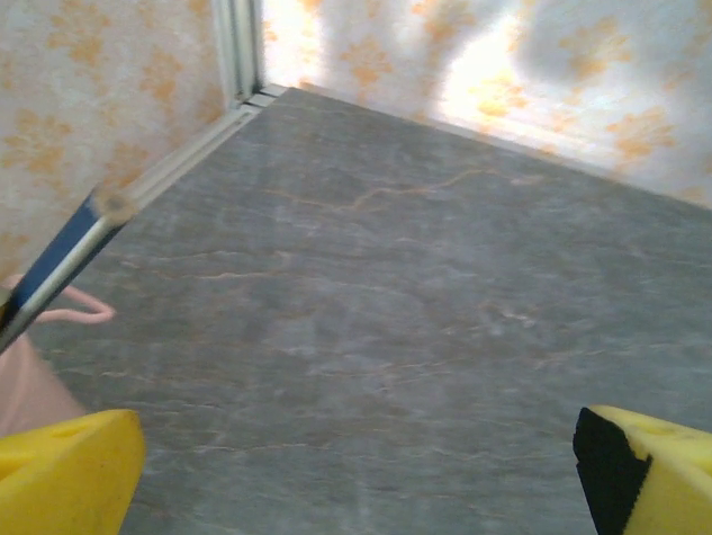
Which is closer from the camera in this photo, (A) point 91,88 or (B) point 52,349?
(B) point 52,349

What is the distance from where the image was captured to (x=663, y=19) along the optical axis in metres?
0.364

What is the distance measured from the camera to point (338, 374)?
0.858 ft

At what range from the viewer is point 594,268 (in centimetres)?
34.6

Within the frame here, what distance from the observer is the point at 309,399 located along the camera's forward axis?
24.9 cm

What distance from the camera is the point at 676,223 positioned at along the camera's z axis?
39.7 centimetres

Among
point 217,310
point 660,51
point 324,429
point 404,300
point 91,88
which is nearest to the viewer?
point 324,429

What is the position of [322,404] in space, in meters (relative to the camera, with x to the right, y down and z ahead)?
(-0.019, 0.077, 0.248)

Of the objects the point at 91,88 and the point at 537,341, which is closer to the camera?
the point at 537,341

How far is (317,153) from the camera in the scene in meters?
0.417

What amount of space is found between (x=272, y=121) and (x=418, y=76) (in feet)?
0.531

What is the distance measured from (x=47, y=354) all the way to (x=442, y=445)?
0.754 ft

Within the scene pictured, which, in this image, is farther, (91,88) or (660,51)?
(660,51)

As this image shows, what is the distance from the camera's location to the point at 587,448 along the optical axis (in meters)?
0.088

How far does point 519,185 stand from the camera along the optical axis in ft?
1.360

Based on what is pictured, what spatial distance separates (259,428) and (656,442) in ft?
0.655

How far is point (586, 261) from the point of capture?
1.148ft

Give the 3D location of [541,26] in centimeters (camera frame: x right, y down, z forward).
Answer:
(16.7, -21.7, 39.7)

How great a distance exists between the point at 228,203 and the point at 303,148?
0.342ft

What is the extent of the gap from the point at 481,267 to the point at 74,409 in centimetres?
26.8

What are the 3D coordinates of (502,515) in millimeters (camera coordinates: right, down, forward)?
(72, 122, 217)

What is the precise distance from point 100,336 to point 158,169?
0.206 m

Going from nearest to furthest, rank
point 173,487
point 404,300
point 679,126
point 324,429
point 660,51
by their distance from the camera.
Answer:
1. point 173,487
2. point 324,429
3. point 404,300
4. point 660,51
5. point 679,126
